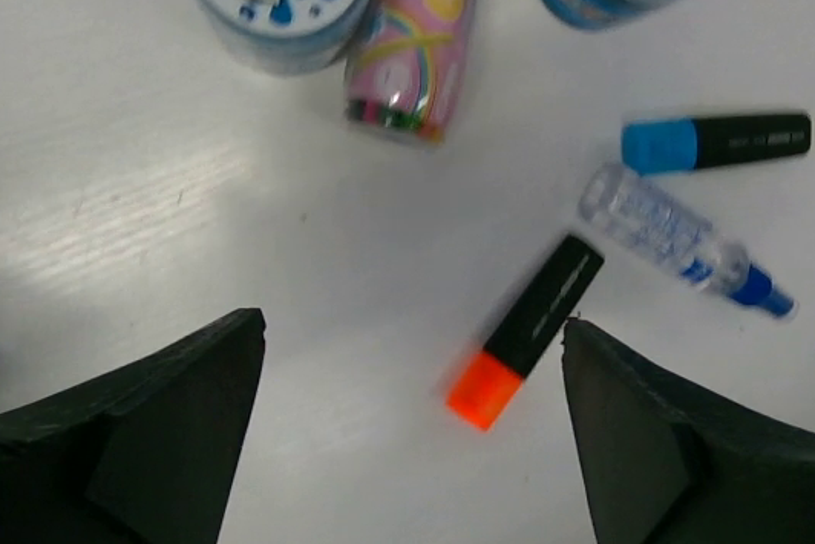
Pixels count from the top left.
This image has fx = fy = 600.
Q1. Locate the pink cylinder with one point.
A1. (420, 19)

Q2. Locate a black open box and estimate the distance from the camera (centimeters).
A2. not found

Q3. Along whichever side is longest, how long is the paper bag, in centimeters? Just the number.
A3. paper bag not found

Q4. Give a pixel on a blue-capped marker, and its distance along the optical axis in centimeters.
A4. (717, 141), 29.2 cm

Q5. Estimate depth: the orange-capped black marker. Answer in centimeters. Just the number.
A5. 28.7

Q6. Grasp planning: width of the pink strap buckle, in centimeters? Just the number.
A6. no pink strap buckle in view

